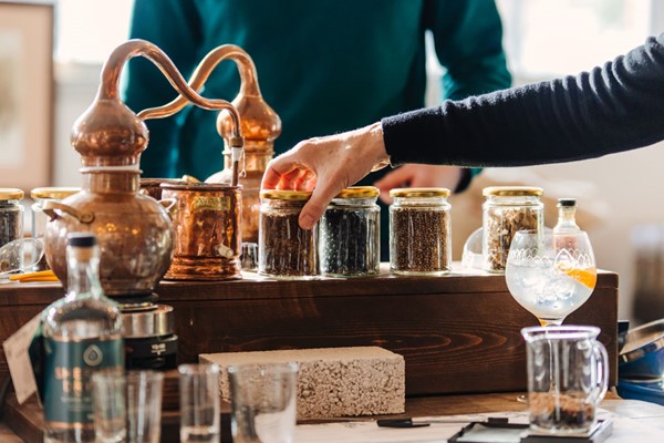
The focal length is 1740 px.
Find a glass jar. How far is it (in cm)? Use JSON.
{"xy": [286, 237], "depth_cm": 201.4}
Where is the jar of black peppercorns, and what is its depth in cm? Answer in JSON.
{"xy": [351, 234], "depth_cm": 204.7}
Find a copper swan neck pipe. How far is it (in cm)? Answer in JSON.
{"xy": [166, 70], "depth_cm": 190.1}
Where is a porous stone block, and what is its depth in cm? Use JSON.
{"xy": [332, 378], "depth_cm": 190.6}
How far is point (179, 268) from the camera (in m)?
1.982
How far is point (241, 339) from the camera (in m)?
1.989
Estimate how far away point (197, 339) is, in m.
1.968
